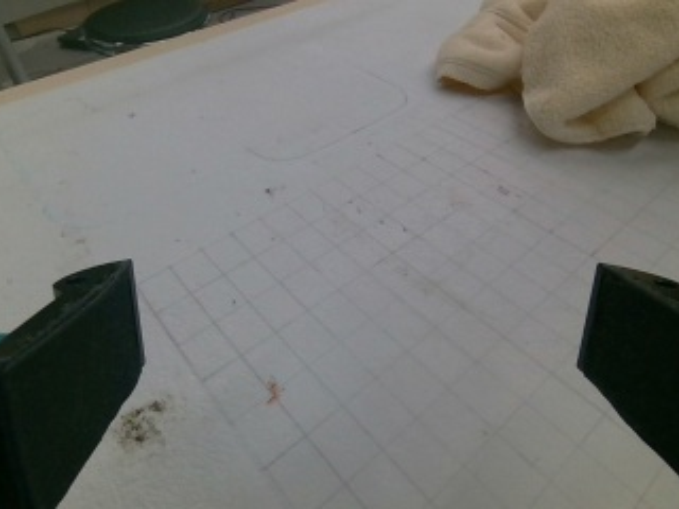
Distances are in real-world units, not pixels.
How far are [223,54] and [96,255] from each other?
27.1 cm

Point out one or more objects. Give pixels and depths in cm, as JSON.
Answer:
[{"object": "towel", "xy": [631, 64], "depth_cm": 29.8}]

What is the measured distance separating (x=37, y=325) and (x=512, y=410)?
180 mm

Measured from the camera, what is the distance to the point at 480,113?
1.180ft

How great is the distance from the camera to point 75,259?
0.809 ft

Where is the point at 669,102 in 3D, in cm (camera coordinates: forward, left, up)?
(31.8, -22.0, 10.2)

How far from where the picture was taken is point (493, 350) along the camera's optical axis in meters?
0.212

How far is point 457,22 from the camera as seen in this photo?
496 millimetres

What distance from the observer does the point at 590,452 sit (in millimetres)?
181

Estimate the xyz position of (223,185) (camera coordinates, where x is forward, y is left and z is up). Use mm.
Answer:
(294, 75, 45)

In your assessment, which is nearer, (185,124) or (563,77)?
(563,77)

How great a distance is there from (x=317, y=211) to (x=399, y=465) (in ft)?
0.497

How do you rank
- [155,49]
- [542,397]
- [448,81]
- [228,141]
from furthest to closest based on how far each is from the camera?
[155,49] → [448,81] → [228,141] → [542,397]

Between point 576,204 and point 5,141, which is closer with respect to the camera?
point 576,204

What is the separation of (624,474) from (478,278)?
101mm

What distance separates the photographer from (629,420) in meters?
0.084

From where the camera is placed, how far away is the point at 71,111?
0.362m

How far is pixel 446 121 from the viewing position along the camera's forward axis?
1.152 feet
